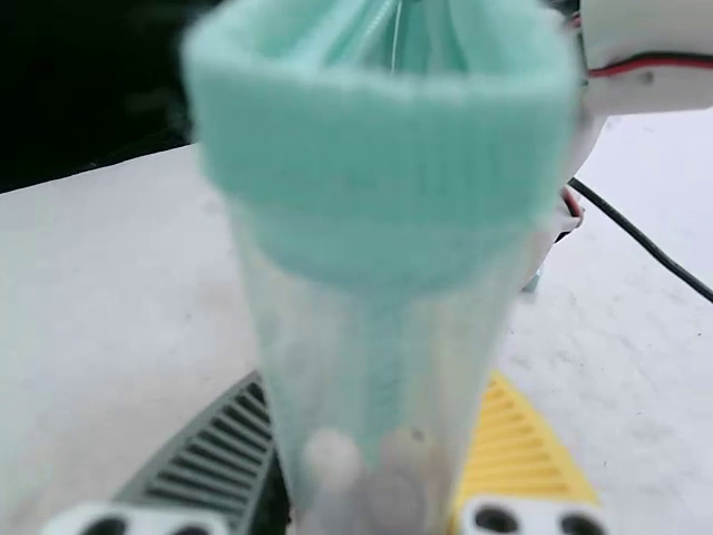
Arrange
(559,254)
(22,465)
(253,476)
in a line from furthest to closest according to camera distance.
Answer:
(559,254) > (22,465) > (253,476)

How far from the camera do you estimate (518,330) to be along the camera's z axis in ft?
0.971

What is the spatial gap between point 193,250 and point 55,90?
0.307 meters

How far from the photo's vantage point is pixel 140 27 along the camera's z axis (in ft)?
1.647

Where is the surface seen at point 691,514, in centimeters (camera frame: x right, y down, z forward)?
(14.5, 10.6, 21.5)

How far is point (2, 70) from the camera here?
1.595ft

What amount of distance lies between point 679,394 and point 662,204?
0.595 feet

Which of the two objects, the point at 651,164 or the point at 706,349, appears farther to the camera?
the point at 651,164

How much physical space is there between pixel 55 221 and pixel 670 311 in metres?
0.423

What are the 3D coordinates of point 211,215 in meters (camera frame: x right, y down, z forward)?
(-0.109, -0.039, 0.381)

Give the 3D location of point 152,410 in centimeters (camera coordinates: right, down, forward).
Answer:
(-10.3, 7.2, 25.6)

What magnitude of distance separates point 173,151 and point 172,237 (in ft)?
0.387

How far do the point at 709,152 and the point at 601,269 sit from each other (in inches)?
8.27

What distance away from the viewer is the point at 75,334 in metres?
0.295

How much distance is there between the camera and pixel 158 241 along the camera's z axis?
35.7 cm

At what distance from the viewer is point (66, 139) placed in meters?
0.562

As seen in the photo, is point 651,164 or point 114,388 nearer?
point 114,388

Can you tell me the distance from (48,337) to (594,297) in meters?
0.330

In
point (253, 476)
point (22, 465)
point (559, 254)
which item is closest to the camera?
point (253, 476)

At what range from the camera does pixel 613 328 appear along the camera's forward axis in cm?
29.5

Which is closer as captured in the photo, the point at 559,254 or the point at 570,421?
the point at 570,421

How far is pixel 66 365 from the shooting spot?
0.279 meters

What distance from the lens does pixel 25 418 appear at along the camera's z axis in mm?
256
